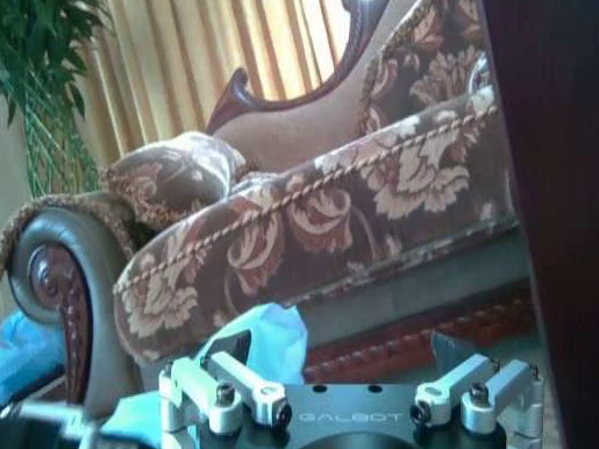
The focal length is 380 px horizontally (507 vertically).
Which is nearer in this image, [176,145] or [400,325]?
[400,325]

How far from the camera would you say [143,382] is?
3.340 feet

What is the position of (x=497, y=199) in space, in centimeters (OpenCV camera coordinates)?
(37.5, -3.6, 69.6)

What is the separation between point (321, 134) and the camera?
1644mm

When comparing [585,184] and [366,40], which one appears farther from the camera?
[366,40]

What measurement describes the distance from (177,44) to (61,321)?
72.62 inches

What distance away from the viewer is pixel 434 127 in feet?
2.445

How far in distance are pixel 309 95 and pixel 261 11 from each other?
854 millimetres

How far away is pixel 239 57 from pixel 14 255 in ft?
5.507

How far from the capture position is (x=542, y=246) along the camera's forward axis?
435mm

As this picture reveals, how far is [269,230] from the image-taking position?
2.674 ft

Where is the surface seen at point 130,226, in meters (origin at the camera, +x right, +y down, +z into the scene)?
(-0.460, 0.003, 1.054)

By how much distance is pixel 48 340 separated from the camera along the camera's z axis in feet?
4.931

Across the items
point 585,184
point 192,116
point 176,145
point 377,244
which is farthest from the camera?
point 192,116

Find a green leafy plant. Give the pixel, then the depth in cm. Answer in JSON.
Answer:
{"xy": [13, 13], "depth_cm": 186.5}

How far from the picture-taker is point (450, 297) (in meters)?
0.823

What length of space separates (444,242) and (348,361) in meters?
0.307

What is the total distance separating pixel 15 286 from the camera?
1012mm
